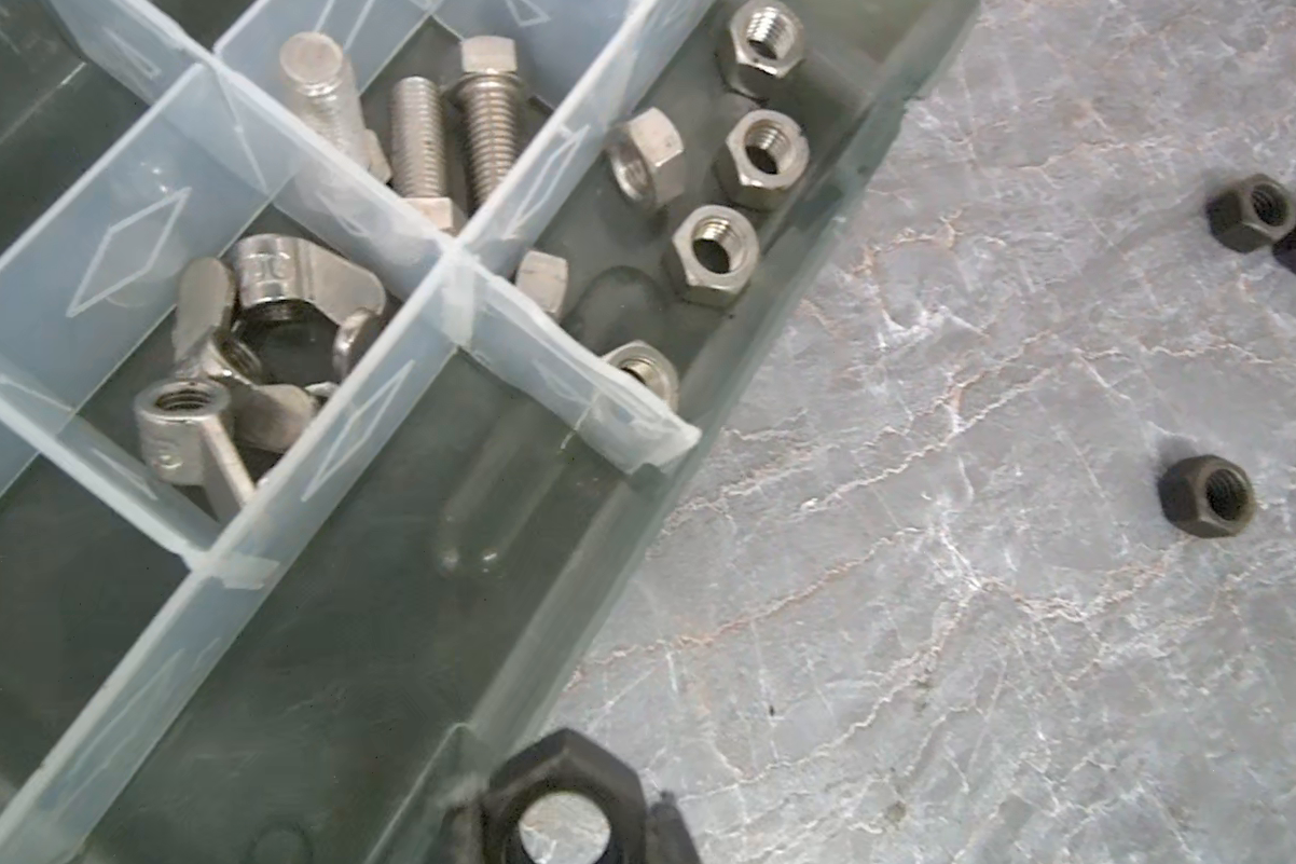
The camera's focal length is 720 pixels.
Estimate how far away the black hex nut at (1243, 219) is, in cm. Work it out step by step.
Physical size ~ 2.7 cm
Edge pixels: (1216, 238), (1286, 192)
Apparent size = sqrt((1286 - 1216)**2 + (238 - 192)**2) = 84 px
Distance from the camera = focal length * physical size / apparent size = 720 * 2.7 / 84 = 23.1 cm
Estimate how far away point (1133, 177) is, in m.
0.25
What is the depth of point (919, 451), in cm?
21.6
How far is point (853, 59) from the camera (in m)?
0.22
